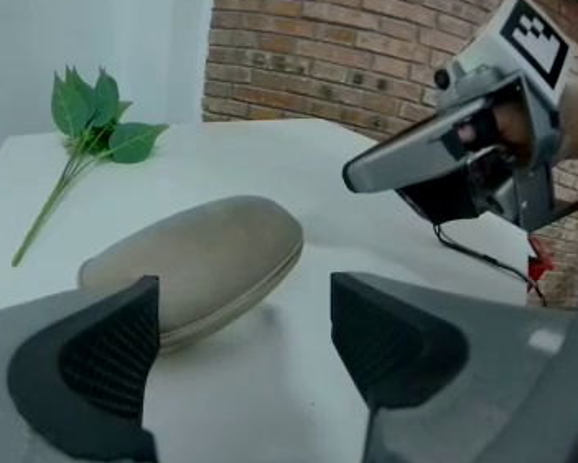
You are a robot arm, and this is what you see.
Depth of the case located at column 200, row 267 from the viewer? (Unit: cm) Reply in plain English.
Seen from the camera, the case located at column 200, row 267 lies at a depth of 13 cm.

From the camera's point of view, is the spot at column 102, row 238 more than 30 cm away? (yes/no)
no

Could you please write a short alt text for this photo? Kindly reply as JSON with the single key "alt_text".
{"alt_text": "A gripper's jaws reach toward a rounded case on a table, with a leafy sprig and another gripper nearby."}

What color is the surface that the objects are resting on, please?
White

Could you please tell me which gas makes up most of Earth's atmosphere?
Nitrogen

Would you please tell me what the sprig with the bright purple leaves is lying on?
A white table, but its leaves are green.

